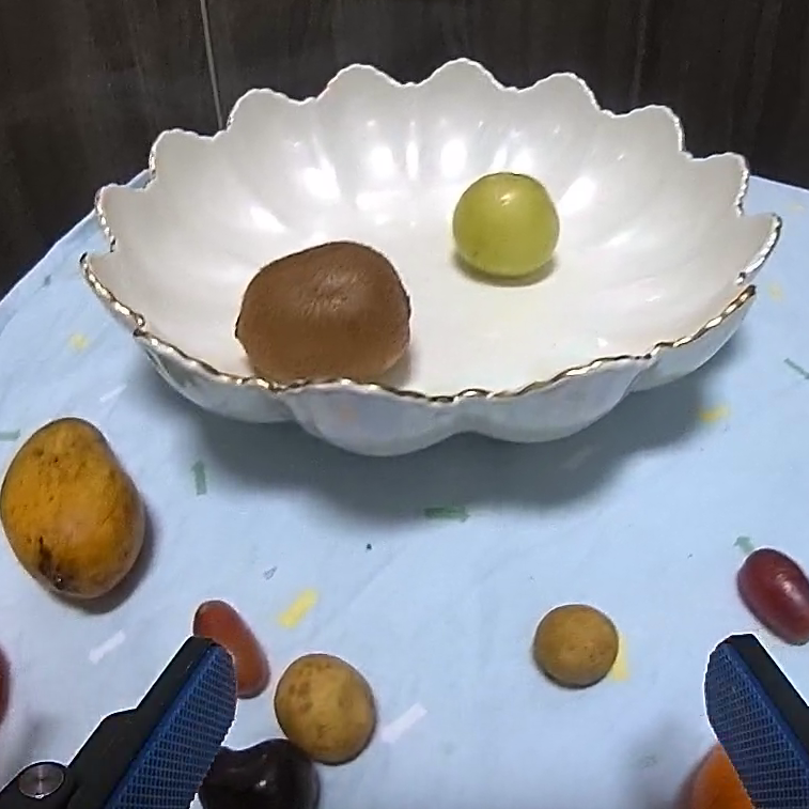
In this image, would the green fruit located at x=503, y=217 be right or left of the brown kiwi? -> right
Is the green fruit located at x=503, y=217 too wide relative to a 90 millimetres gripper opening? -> no
